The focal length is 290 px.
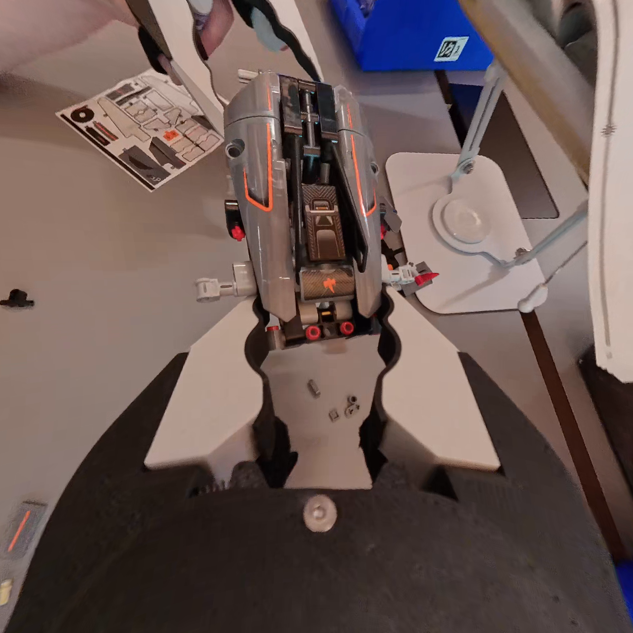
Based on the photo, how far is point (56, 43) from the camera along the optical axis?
0.282 meters

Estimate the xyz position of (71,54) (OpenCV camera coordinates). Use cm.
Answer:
(-30.2, -32.5, 36.1)

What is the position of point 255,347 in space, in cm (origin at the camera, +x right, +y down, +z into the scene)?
(-2.1, 1.1, 10.0)

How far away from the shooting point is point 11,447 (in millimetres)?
224

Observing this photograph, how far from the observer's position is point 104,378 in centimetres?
24.7

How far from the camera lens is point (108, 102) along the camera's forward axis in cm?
34.3

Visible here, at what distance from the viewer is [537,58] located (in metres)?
0.181

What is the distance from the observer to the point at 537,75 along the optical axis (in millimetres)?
186

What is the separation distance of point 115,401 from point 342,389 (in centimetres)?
19.4

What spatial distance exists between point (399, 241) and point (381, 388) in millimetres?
288

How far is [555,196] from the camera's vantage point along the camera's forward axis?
0.388 m

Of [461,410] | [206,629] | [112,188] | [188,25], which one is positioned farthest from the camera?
[112,188]

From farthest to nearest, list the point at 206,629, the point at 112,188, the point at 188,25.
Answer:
the point at 112,188 > the point at 188,25 > the point at 206,629

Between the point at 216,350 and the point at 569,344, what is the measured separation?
387 mm

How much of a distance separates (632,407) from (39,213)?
1.969 feet

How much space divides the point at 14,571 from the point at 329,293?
0.292 metres

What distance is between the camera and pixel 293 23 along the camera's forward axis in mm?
227

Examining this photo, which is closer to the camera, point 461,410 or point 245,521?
point 245,521

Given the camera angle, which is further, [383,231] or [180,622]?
[383,231]

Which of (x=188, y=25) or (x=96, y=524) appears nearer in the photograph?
(x=96, y=524)

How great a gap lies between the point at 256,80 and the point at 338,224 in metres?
0.071

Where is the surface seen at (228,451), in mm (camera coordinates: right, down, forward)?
(-20, 30, 65)

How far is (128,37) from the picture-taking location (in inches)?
15.10
